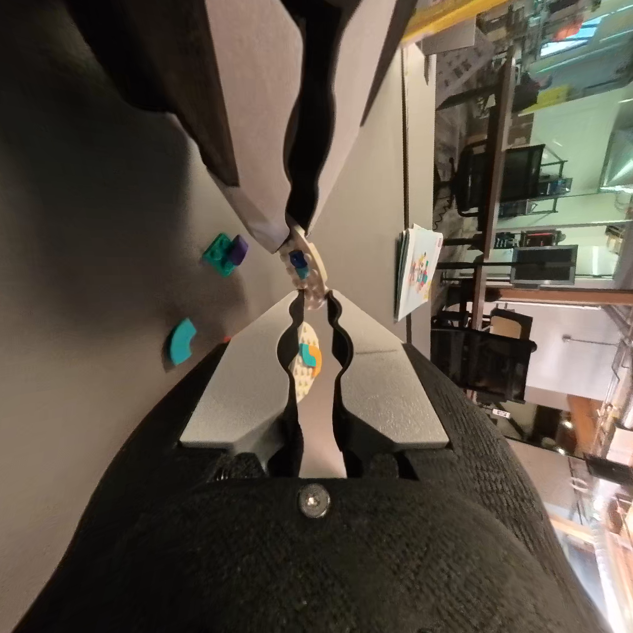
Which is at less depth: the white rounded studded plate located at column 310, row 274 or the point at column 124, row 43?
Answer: The point at column 124, row 43.
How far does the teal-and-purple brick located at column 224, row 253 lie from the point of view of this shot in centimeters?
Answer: ~13.9 cm.
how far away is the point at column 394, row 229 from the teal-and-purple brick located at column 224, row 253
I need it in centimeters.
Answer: ~26.9 cm.
